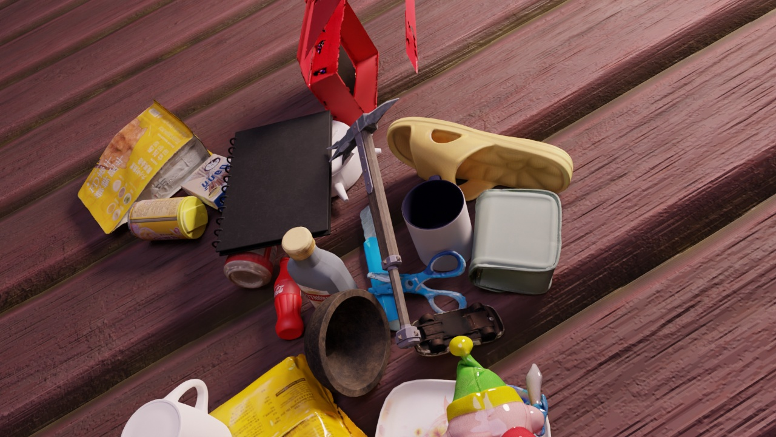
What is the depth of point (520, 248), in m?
0.661
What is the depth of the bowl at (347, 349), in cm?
65.5
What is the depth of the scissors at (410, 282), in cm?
70.4
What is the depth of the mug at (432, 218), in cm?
72.9
